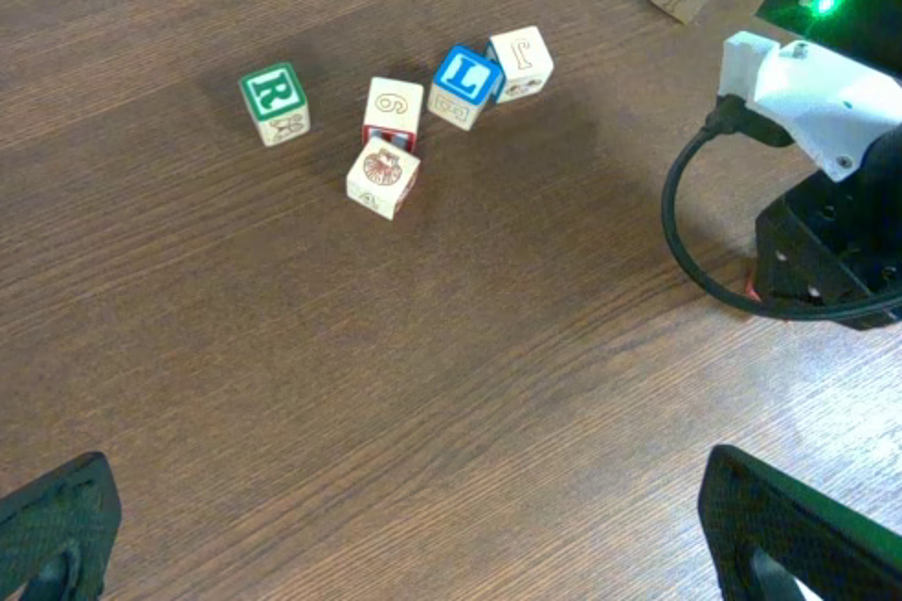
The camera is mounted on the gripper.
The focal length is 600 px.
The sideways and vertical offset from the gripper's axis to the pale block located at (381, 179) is 0.017 m left and 0.025 m down.
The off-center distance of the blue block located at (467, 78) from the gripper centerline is 0.031 m right.
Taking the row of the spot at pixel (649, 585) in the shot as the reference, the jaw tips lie above it.
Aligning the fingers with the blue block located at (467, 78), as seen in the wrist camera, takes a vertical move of 0.021 m up.
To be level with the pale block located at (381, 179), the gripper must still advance 0.240 m.
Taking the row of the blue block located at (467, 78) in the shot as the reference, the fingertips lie below it.
